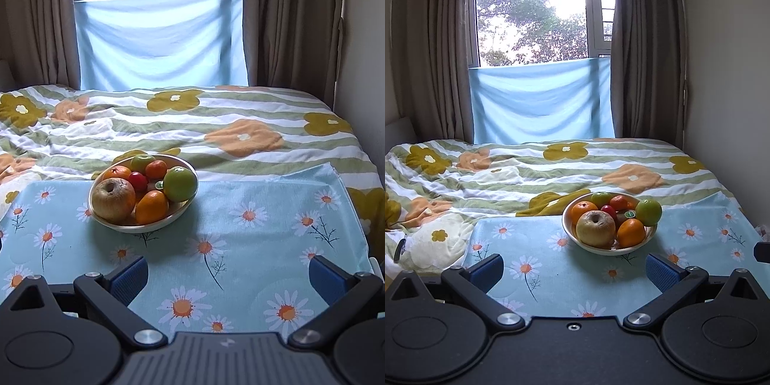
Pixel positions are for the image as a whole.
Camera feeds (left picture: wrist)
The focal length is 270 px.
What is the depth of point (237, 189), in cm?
50.0
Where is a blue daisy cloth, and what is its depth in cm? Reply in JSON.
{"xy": [251, 233], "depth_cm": 42.2}
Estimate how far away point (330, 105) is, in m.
1.47
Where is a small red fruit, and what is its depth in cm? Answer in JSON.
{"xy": [138, 180], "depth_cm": 43.9}
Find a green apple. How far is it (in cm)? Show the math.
Pixel: (180, 183)
Endpoints: (180, 167), (180, 202)
Span in the image = 202 - 167 = 35 px
True span ~ 5.5 cm
Depth = focal length * true span / span in the image = 270 * 5.5 / 35 = 42.4 cm
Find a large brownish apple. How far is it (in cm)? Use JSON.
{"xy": [114, 198], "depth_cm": 38.4}
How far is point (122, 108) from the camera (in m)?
1.17
